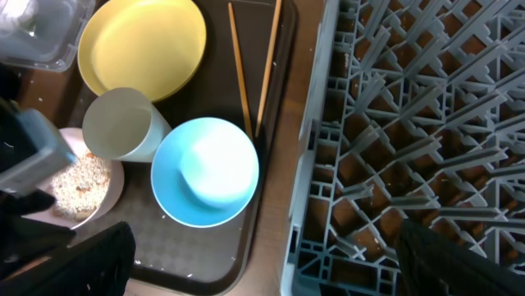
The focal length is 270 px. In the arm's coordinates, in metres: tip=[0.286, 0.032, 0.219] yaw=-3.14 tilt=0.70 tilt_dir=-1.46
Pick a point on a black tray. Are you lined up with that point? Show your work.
Black tray: at (190, 259)
Where the gripper would land if it went straight down: (277, 228)
Gap right in the picture: about -0.103 m
Gap up in the picture: about -0.037 m
Picture right, in the arm's axes = (cos(yaw), sin(yaw)) = (cos(-3.14), sin(-3.14)) = (-1.000, -0.002)
Picture up, in the arm's axes = (-sin(yaw), cos(yaw)) = (0.002, -1.000)
Move = gap right * picture right + gap up * picture up = -0.103 * (-1.000, -0.002) + (-0.037) * (0.002, -1.000) = (0.103, 0.037) m
Target = tip + move = (0.286, 0.032) + (0.103, 0.037) = (0.389, 0.069) m
Length of the move = sqrt(0.103^2 + 0.037^2) = 0.109 m
Lined up (within 0.02 m)? 0.109 >= 0.02, so no
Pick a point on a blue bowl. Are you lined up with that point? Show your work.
Blue bowl: at (205, 168)
Where the gripper would land if it went straight down: (277, 228)
Gap right in the picture: about -0.089 m
Gap up in the picture: about 0.071 m
Picture right, in the arm's axes = (cos(yaw), sin(yaw)) = (cos(-3.14), sin(-3.14)) = (-1.000, -0.002)
Picture up, in the arm's axes = (-sin(yaw), cos(yaw)) = (0.002, -1.000)
Move = gap right * picture right + gap up * picture up = -0.089 * (-1.000, -0.002) + 0.071 * (0.002, -1.000) = (0.089, -0.071) m
Target = tip + move = (0.286, 0.032) + (0.089, -0.071) = (0.375, -0.039) m
Length of the move = sqrt(0.089^2 + (-0.071)^2) = 0.114 m
Lined up (within 0.02 m)? 0.114 >= 0.02, so no
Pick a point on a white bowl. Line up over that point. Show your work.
White bowl: at (71, 132)
Where the gripper would land if it went straight down: (277, 228)
Gap right in the picture: about -0.241 m
Gap up in the picture: about 0.106 m
Picture right, in the arm's axes = (cos(yaw), sin(yaw)) = (cos(-3.14), sin(-3.14)) = (-1.000, -0.002)
Picture up, in the arm's axes = (-sin(yaw), cos(yaw)) = (0.002, -1.000)
Move = gap right * picture right + gap up * picture up = -0.241 * (-1.000, -0.002) + 0.106 * (0.002, -1.000) = (0.241, -0.106) m
Target = tip + move = (0.286, 0.032) + (0.241, -0.106) = (0.527, -0.074) m
Length of the move = sqrt(0.241^2 + (-0.106)^2) = 0.263 m
Lined up to begin with (within 0.02 m)? 0.263 >= 0.02, so no
